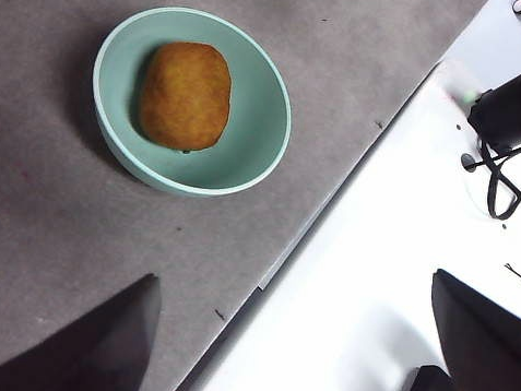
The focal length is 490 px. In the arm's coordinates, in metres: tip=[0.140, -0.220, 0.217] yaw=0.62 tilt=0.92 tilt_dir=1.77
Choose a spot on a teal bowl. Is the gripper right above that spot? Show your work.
Teal bowl: pixel (249, 150)
Going straight down, the gripper lands at: (138, 357)
Offset right in the picture ≈ 0.049 m
Offset up in the picture ≈ 0.129 m
Picture right, in the arm's axes = (cos(yaw), sin(yaw)) = (cos(0.62), sin(0.62)) = (0.814, 0.581)
Picture up, in the arm's axes = (-sin(yaw), cos(yaw)) = (-0.581, 0.814)
Move = offset right * picture right + offset up * picture up = 0.049 * (0.814, 0.581) + 0.129 * (-0.581, 0.814) = (-0.035, 0.133) m
Target = tip + move = (0.140, -0.220) + (-0.035, 0.133) = (0.105, -0.087) m
Length of the move = sqrt((-0.035)^2 + 0.133^2) = 0.138 m
Lined up (within 0.02 m)? 0.138 >= 0.02, so no
